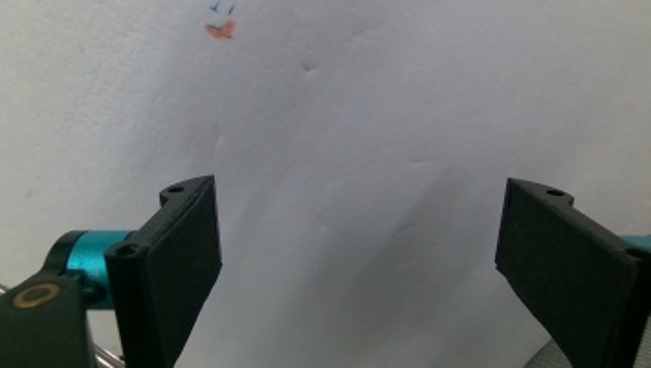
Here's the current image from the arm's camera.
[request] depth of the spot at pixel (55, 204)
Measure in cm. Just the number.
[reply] 15
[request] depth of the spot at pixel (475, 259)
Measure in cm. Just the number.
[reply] 13
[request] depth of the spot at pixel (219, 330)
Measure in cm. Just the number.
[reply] 15
